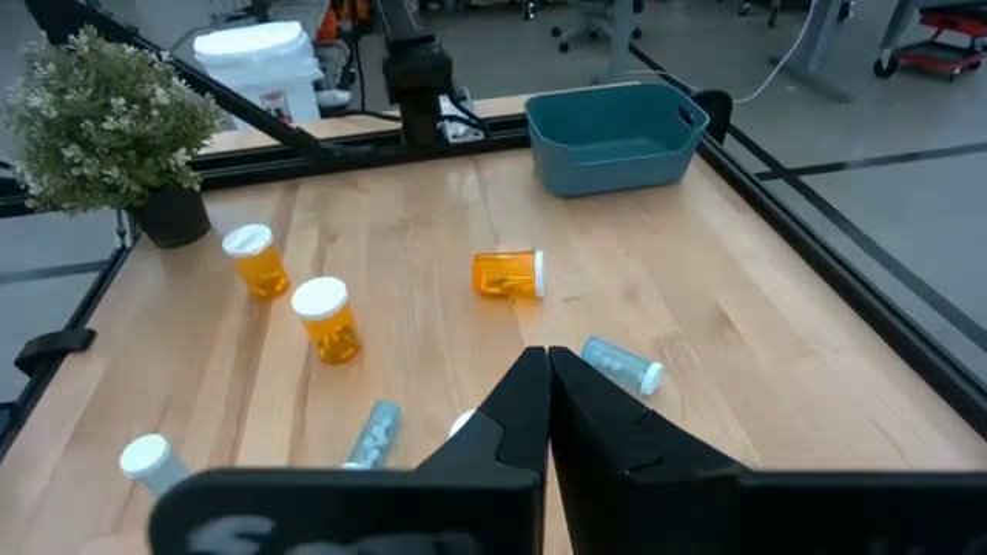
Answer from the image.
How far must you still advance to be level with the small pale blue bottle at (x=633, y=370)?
Around 24.3 cm to go.

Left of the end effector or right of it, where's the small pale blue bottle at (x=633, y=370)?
For the small pale blue bottle at (x=633, y=370), it's right.

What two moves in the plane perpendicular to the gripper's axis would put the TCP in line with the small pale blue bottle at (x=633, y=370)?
The alignment correction needed for the small pale blue bottle at (x=633, y=370) in the gripper's frame is 9.5 cm to the right and 14.7 cm down.

